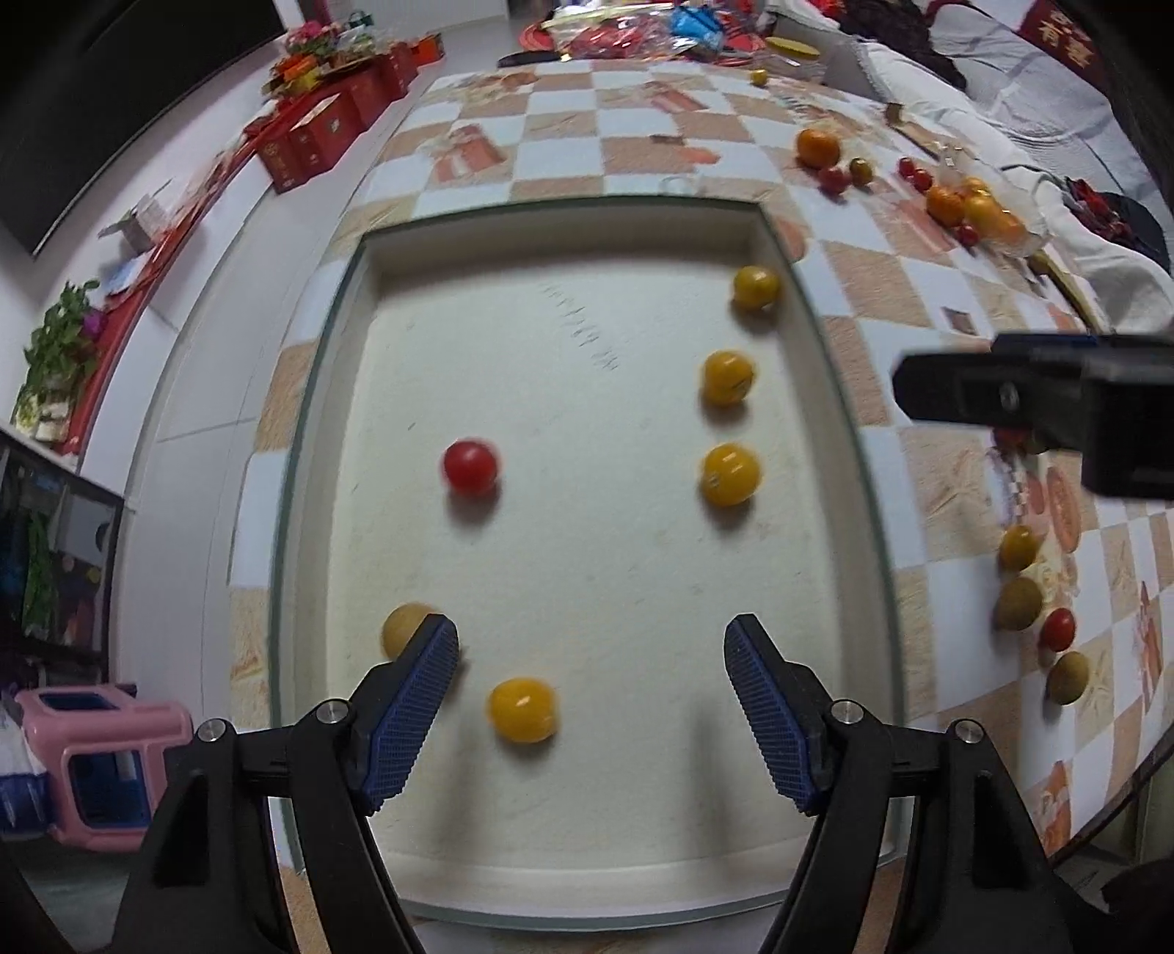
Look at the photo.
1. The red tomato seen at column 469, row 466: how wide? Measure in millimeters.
20 mm
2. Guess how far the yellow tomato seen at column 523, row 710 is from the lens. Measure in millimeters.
127 mm
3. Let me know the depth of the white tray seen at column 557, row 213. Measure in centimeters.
19.1 cm
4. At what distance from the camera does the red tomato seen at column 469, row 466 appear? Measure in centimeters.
15.3 cm
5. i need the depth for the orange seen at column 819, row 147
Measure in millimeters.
228 mm
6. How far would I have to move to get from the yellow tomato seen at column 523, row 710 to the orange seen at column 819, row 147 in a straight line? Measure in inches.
15.4 in
